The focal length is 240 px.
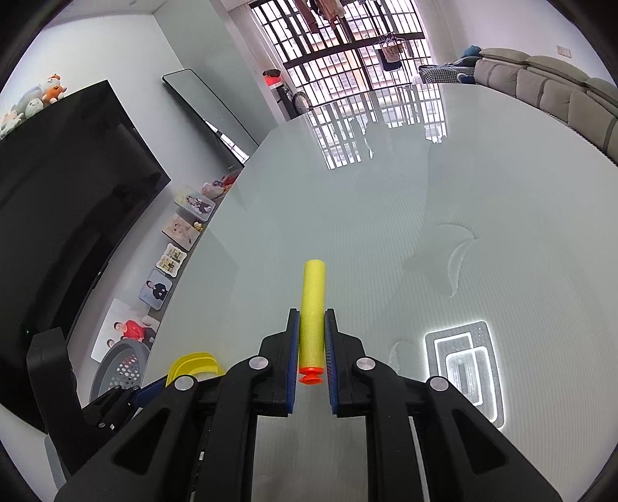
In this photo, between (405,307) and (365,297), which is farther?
(365,297)

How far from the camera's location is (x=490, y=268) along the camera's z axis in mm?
155

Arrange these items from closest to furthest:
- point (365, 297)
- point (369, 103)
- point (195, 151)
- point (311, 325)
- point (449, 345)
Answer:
point (311, 325), point (449, 345), point (365, 297), point (369, 103), point (195, 151)

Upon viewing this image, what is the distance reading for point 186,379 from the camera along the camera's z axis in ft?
0.220

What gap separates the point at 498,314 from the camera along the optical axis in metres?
0.130

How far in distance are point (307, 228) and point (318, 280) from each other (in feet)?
0.516

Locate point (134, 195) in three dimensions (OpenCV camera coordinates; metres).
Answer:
(-0.868, -0.337, 0.901)

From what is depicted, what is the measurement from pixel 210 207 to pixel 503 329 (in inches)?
60.78

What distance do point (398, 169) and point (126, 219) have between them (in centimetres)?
112.5

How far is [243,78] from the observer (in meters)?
1.534

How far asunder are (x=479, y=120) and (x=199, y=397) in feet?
1.867

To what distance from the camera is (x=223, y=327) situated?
22.7 centimetres

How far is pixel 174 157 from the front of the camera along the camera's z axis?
129.6 centimetres

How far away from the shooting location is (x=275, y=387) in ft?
0.234

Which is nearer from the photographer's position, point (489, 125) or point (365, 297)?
point (365, 297)

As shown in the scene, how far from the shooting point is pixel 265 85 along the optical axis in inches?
71.00

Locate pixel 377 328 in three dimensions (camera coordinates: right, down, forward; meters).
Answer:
(0.050, 0.048, 0.168)

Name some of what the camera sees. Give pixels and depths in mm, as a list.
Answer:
- yellow foam dart (312,297): 125 mm
- yellow container (195,365): 193 mm
